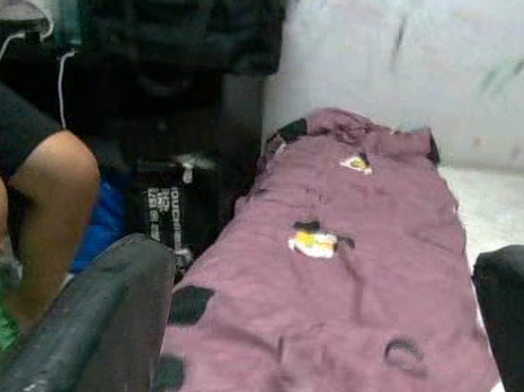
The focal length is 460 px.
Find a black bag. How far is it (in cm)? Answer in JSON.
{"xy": [216, 20], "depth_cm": 100.7}
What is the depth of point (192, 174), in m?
1.221
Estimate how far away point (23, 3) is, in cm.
125.9
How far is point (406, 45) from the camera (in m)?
1.316
